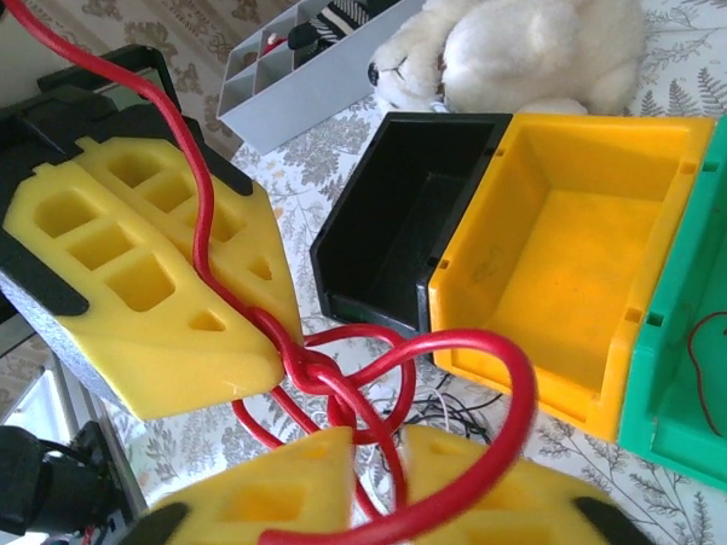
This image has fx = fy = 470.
foreground pick, the spot at (576, 456) vs the yellow plastic bin at (575, 256)	the spot at (576, 456)
the spot at (488, 23) depth (from camera)	330mm
the yellow plastic bin at (575, 256) / the spot at (127, 511) distance	474mm
depth at the spot at (281, 458)	77mm
sensor-to-spot at (494, 224) distance	321mm
distance from the spot at (628, 312) to the spot at (494, 224)	114mm
the spot at (6, 131) observed depth	106mm
the spot at (628, 312) depth (from camera)	228mm
